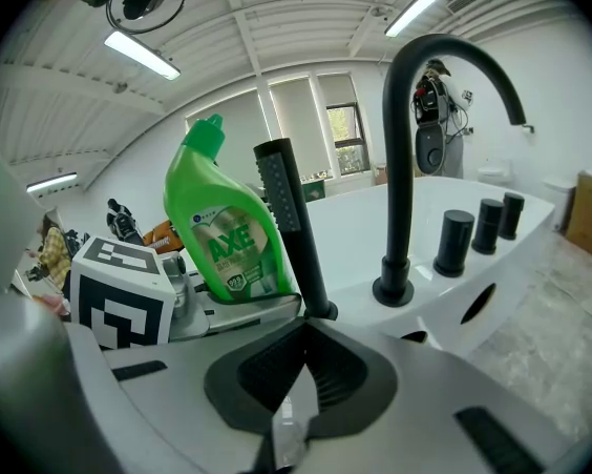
How far is point (236, 160) from me, looking through this camera in m? Leave out the unit.
=> 2.76
Which of these two is further from the camera: point (398, 279), point (171, 178)?
=> point (398, 279)
how far away is the black hand shower seen at (289, 223) from the camera in this shot
Give it in m. Leave out the unit.
=> 0.12
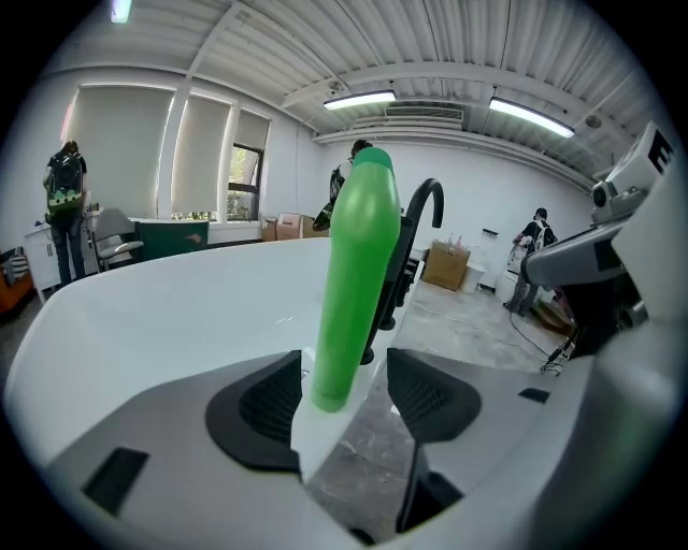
How far is point (357, 124) from me, looking through this camera in m? Leave out the unit.
=> 2.52
Which of these two is further from the camera: point (225, 162), point (454, 199)?
=> point (454, 199)
how far away is point (329, 172) from the camera in this shot
Give it in m. Leave out the unit.
=> 3.45
